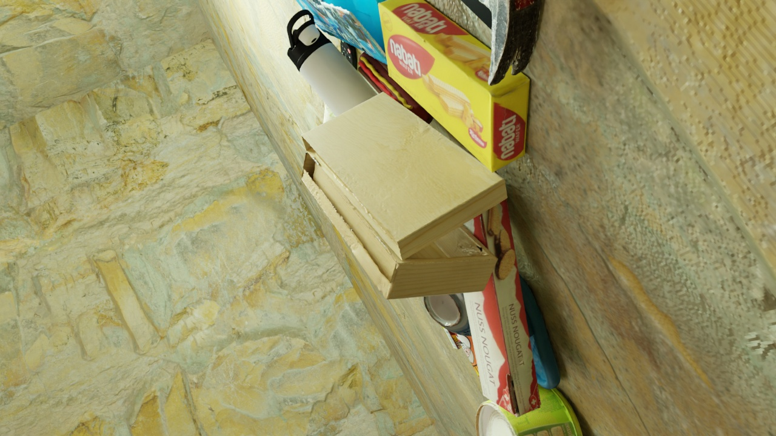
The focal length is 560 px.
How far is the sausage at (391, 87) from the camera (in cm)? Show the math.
Edge pixels: (360, 54), (429, 123)
True size ≈ 12.6 cm
Size in pixels = √((429 − 360)² + (123 − 54)²) = 98 px
Depth = focal length × true size ÷ size in pixels = 560 × 12.6 ÷ 98 = 72.0 cm
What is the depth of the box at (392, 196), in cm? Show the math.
Edge pixels: (355, 106), (482, 290)
True size ≈ 25.0 cm
Size in pixels = √((482 − 355)² + (290 − 106)²) = 224 px
Depth = focal length × true size ÷ size in pixels = 560 × 25.0 ÷ 224 = 62.5 cm
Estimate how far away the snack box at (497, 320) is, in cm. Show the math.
Edge pixels: (482, 214), (516, 415)
True size ≈ 23.7 cm
Size in pixels = √((516 − 482)² + (415 − 214)²) = 204 px
Depth = focal length × true size ÷ size in pixels = 560 × 23.7 ÷ 204 = 65.1 cm
